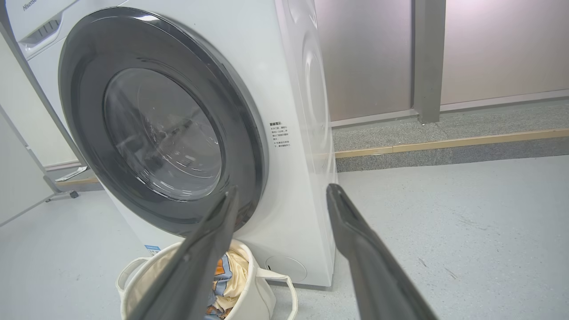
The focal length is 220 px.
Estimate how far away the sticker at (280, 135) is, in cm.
40.6
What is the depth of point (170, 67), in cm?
37.9
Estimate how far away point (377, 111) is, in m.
1.264
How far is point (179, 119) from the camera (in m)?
0.478
